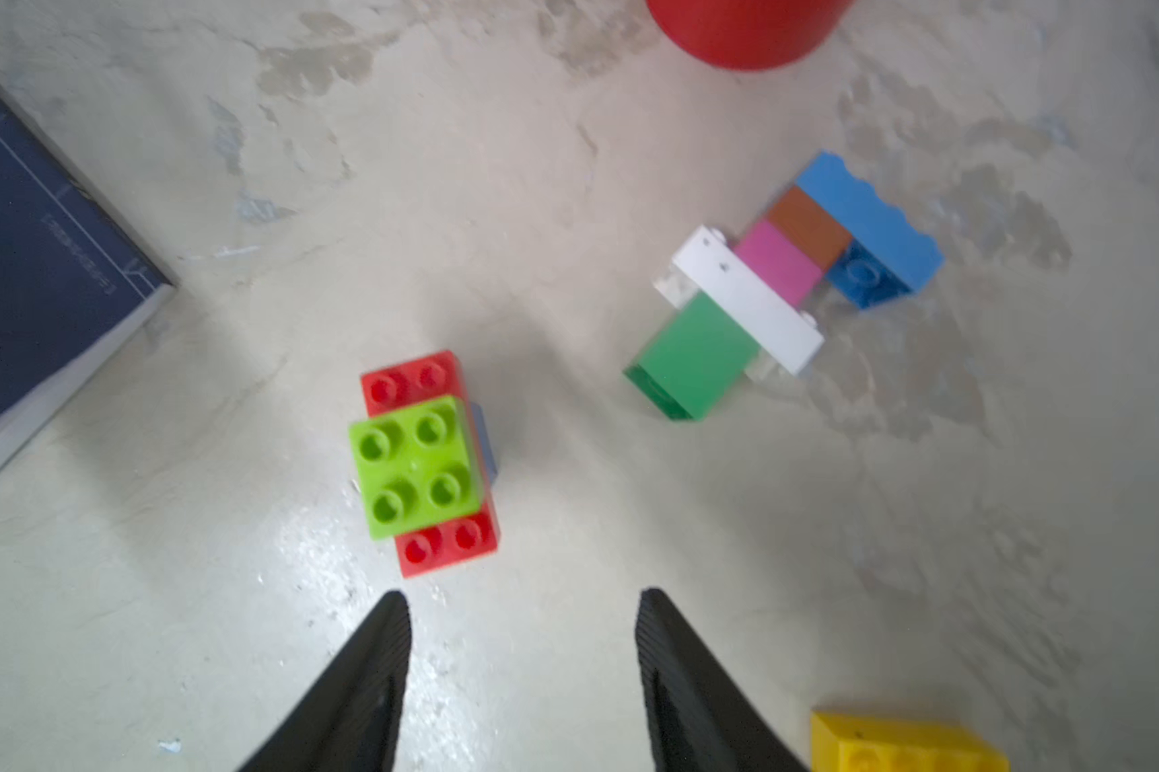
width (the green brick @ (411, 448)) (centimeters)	3.3
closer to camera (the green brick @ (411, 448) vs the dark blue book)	green brick
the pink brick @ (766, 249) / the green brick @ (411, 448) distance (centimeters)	15.5
